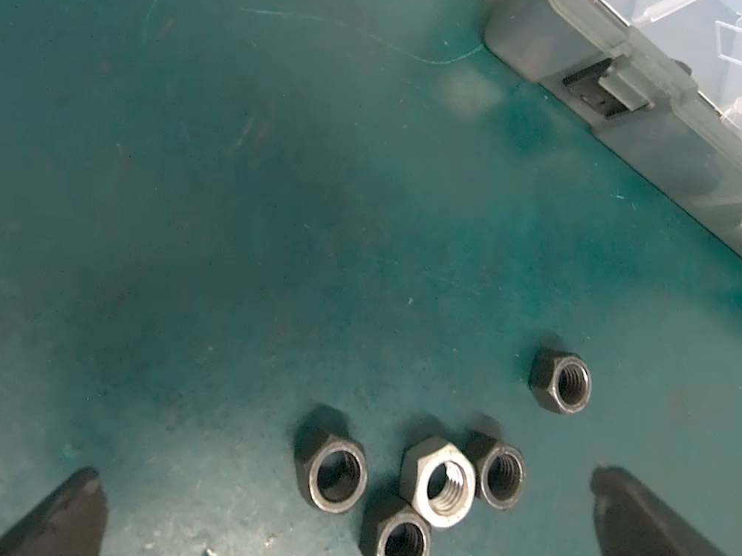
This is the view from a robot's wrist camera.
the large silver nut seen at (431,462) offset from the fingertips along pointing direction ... 5.4cm
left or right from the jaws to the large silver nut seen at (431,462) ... Right
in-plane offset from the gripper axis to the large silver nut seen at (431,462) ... Right 3.0cm, down 5.5cm
